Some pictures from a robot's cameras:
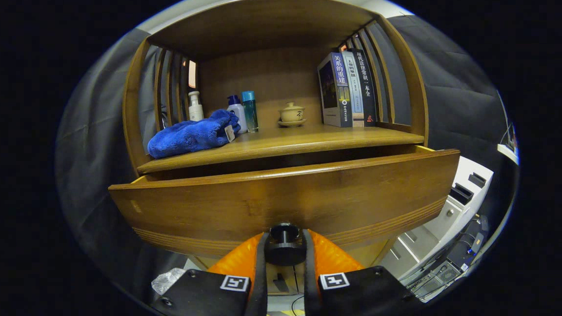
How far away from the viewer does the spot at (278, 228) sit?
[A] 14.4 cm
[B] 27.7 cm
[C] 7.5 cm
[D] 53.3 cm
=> A
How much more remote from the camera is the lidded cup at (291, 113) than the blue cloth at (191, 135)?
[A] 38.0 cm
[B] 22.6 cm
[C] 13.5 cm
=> B
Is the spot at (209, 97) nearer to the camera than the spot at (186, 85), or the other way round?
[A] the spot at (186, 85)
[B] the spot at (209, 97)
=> A
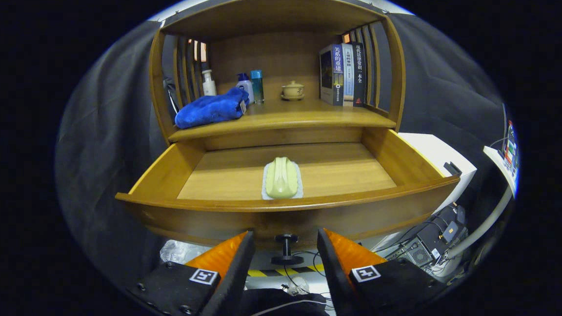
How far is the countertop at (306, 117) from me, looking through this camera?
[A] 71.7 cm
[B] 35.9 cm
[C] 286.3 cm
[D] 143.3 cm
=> B
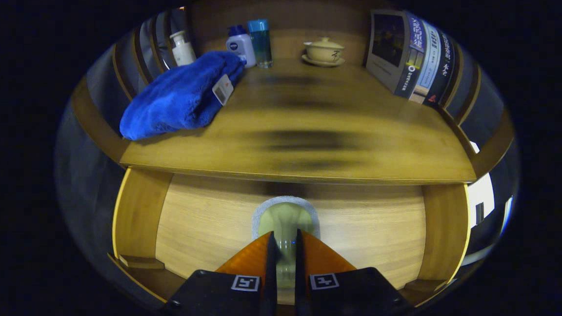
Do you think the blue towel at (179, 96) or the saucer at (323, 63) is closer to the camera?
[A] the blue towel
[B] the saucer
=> A
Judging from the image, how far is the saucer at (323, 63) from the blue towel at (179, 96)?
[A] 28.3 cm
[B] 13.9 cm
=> A
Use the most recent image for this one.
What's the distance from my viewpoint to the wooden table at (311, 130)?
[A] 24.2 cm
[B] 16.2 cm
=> B
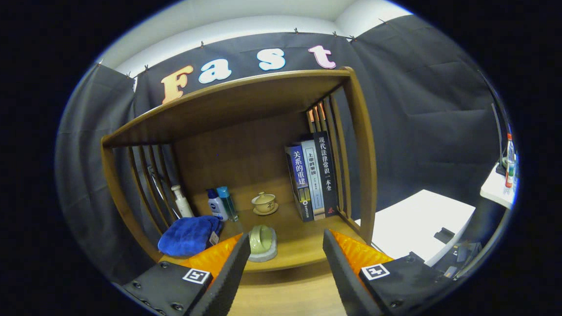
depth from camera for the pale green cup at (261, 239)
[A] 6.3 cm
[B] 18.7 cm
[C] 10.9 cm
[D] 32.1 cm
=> D
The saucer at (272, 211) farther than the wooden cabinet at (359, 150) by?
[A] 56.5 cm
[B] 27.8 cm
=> B
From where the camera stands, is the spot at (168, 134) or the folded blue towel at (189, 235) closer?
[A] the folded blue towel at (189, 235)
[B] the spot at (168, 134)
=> A
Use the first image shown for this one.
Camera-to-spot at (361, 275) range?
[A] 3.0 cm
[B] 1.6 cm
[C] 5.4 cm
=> C
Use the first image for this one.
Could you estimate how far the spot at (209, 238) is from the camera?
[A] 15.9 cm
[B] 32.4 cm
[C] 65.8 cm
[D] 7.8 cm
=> A
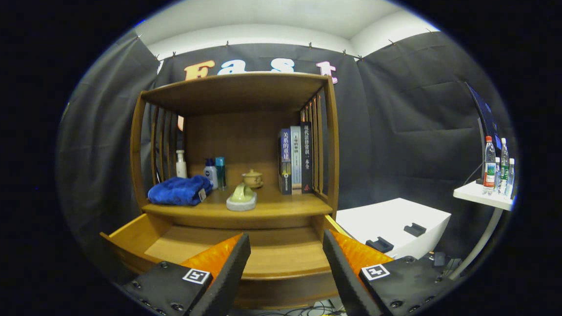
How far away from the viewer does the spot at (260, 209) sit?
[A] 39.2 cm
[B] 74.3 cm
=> A
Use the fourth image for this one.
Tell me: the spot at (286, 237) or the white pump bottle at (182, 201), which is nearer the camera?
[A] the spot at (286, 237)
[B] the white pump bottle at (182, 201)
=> A
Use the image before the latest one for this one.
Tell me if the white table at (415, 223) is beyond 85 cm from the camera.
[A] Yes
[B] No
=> B
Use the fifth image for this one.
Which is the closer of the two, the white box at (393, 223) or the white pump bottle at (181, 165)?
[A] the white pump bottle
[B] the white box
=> B
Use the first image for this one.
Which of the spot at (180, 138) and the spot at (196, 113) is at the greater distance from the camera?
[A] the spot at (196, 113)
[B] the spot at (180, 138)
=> A
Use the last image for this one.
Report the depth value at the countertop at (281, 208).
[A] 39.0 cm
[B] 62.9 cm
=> A
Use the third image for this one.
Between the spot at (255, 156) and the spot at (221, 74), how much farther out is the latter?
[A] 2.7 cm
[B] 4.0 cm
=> B
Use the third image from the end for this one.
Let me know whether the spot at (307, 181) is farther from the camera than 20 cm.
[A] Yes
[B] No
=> B
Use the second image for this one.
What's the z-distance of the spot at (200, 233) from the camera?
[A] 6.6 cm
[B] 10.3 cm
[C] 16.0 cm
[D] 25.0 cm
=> C
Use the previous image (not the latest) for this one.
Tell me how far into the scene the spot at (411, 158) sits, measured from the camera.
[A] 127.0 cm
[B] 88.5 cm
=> B
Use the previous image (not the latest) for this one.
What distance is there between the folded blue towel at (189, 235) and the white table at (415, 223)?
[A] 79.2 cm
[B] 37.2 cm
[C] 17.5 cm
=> A
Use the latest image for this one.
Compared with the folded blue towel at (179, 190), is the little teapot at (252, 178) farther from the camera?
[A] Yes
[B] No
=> A
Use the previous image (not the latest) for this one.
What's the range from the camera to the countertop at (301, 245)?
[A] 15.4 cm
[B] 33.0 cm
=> B
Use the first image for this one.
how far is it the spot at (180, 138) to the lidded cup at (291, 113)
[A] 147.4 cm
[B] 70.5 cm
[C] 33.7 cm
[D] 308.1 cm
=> C
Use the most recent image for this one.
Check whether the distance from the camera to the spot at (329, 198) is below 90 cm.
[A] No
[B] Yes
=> B
